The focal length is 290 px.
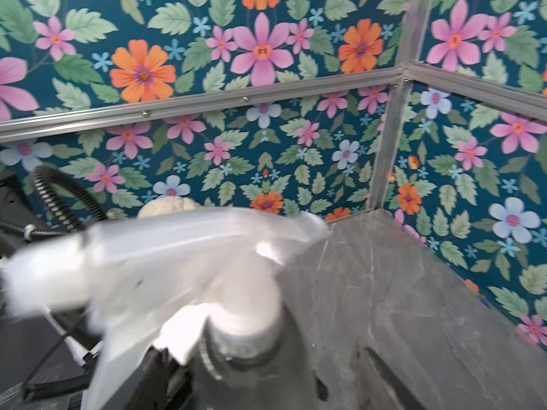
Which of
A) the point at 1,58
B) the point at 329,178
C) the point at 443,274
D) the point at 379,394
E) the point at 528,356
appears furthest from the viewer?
the point at 329,178

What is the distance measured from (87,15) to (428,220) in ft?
2.88

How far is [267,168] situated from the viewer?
0.76 meters

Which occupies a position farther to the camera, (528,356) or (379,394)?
(528,356)

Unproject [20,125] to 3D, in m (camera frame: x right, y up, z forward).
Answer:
(-0.451, 0.133, 0.472)

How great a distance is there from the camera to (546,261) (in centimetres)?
57.2

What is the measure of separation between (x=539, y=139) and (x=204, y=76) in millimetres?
629

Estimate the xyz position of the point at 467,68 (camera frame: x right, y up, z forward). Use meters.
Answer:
(0.399, 0.265, 0.625)

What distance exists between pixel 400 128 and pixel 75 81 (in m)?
0.79

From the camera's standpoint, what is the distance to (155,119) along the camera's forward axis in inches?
21.73

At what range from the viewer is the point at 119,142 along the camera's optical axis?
1.905 feet

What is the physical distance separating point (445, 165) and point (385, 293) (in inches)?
12.73

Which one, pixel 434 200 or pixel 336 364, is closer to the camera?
pixel 336 364

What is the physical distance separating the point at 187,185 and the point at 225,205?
11.9 cm

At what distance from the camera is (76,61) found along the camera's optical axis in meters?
0.48

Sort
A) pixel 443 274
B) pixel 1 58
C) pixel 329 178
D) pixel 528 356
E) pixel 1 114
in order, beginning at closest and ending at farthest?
pixel 1 58 → pixel 1 114 → pixel 528 356 → pixel 443 274 → pixel 329 178

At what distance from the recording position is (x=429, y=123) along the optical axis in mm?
740

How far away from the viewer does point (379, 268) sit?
0.76m

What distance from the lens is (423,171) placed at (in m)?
0.79

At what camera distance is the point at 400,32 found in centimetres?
71.2

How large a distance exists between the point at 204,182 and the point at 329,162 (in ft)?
1.19

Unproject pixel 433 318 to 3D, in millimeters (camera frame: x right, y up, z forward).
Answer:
(341, -229, 646)

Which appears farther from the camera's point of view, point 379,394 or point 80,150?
point 80,150
